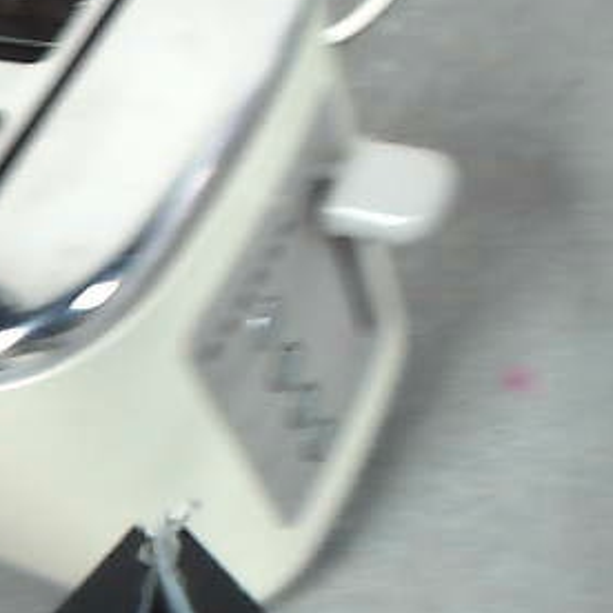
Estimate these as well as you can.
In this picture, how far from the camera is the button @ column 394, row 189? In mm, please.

Approximately 255 millimeters.

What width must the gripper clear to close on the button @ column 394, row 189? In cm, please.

About 3.0 centimeters.

